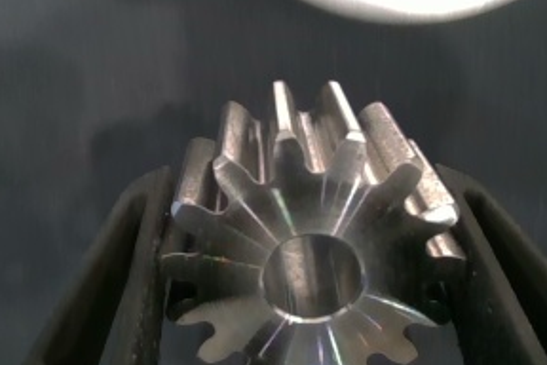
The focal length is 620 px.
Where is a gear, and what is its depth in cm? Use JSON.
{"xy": [316, 208], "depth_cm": 9.7}
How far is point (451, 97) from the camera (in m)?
0.187
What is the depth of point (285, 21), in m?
0.180
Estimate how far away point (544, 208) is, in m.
0.199
